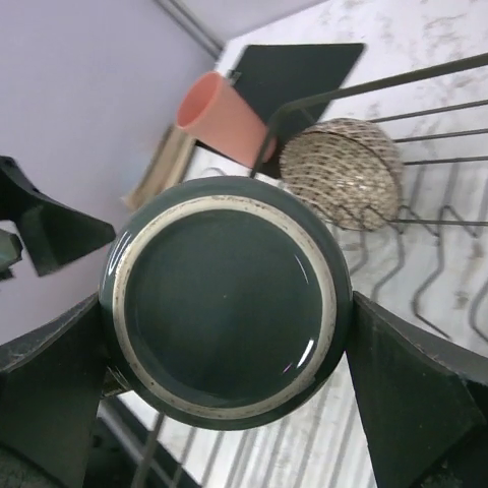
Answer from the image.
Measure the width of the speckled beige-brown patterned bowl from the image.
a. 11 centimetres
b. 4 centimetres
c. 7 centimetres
a.

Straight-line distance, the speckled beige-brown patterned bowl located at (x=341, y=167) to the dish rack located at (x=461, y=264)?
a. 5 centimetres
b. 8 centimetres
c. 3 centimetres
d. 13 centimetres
d.

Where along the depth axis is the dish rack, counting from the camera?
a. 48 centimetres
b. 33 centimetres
b.

